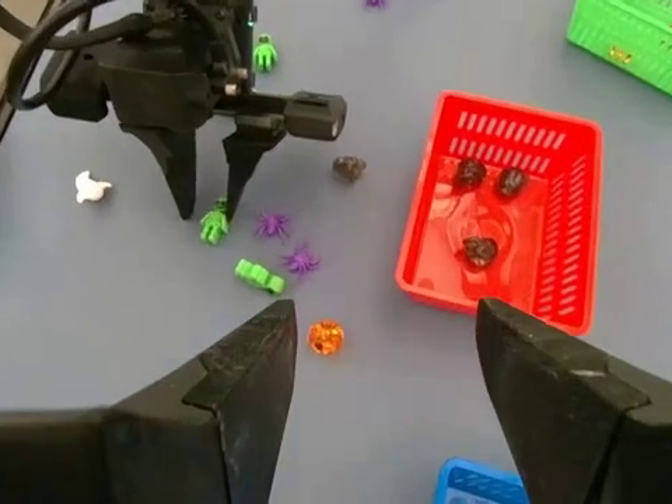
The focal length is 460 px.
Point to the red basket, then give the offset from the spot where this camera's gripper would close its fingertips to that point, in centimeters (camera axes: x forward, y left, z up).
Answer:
(555, 303), offset (18.0, -12.9, -1.5)

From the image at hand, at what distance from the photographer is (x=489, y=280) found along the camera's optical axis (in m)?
0.321

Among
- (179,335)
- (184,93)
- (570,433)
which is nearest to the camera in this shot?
(570,433)

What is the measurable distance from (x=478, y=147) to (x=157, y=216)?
24.9cm

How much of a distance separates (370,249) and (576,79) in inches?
9.78

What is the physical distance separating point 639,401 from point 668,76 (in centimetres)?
42.4

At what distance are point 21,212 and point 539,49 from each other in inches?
17.95

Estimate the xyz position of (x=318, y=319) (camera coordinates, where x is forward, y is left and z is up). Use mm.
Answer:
(313, 12, -46)

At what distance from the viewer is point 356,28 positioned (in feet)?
1.371

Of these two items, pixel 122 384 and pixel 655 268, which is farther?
pixel 655 268

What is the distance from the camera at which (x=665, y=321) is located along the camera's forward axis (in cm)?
31.2

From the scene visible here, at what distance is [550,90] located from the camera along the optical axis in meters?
0.391

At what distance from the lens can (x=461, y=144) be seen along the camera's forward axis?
13.67 inches

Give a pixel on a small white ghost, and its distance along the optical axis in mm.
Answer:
[90, 188], 343 mm

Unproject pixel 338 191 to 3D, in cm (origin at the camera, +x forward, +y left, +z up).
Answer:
(35.3, -0.2, 4.7)

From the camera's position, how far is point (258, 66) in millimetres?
396

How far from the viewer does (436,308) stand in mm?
316

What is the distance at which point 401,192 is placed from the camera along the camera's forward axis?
352mm

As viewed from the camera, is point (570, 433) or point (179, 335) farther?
point (179, 335)
